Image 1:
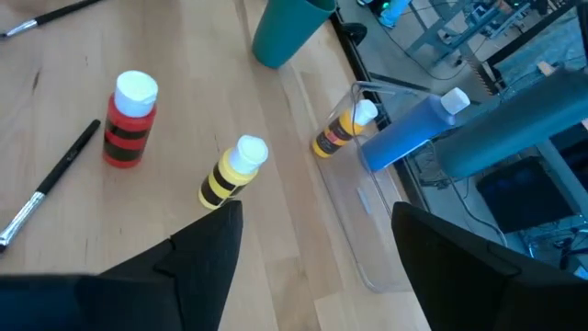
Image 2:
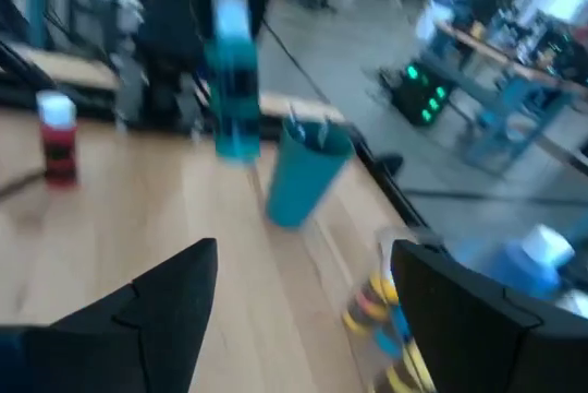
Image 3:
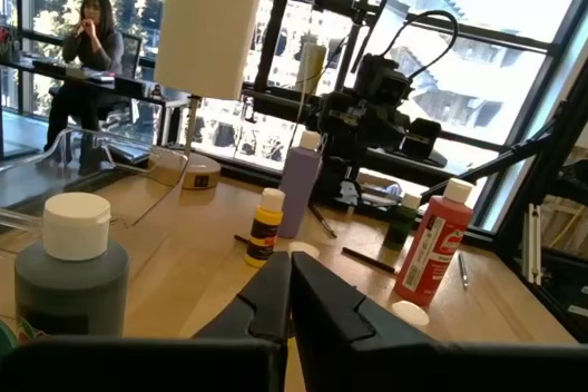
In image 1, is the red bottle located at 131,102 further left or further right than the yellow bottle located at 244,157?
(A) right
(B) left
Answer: (B)
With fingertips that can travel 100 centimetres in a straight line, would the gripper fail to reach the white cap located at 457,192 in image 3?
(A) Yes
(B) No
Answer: (B)
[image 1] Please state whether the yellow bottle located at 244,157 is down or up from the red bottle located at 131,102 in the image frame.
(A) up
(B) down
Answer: (B)
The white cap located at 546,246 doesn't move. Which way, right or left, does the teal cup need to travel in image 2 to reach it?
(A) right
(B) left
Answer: (A)
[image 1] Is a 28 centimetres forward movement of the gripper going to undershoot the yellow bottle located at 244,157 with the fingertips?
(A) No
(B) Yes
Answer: (A)
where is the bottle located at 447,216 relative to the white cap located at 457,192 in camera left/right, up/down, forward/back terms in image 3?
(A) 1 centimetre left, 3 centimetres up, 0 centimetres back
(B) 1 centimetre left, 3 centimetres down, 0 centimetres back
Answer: (B)
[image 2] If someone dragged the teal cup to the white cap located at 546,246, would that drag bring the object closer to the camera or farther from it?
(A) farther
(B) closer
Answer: (B)
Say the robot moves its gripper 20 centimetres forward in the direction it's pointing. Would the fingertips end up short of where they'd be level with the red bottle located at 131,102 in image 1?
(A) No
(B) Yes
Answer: (A)
